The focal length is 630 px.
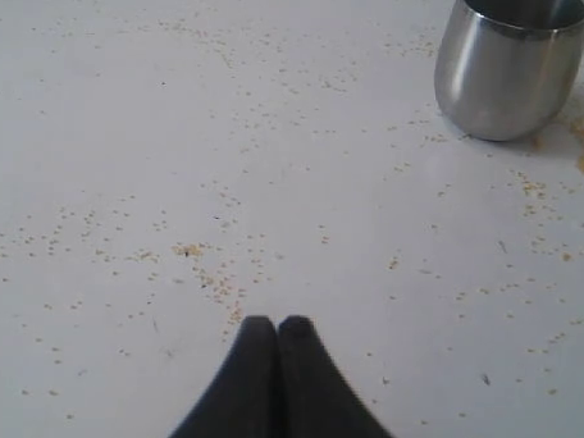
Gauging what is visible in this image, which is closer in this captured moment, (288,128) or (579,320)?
(579,320)

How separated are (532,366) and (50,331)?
0.197 meters

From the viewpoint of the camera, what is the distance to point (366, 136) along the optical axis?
37.3cm

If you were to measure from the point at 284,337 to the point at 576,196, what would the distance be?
277 mm

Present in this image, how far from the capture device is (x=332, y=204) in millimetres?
328

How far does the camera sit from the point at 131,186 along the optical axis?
1.097 feet

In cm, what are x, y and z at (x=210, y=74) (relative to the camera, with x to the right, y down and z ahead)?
(-5.5, -9.7, 42.1)

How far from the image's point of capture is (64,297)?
0.278 meters

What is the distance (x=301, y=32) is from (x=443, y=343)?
0.283 m

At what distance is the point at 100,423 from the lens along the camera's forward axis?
0.773ft

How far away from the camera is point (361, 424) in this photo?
0.081m

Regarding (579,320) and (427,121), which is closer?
(579,320)

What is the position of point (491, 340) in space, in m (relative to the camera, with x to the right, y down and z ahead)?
(0.082, 0.050, 0.269)

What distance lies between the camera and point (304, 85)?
413mm

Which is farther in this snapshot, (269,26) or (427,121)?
(269,26)

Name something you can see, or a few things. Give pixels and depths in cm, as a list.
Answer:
- cup [511,55]: 32.6 cm

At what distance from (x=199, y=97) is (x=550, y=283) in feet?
0.760

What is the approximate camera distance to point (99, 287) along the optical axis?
0.283 m
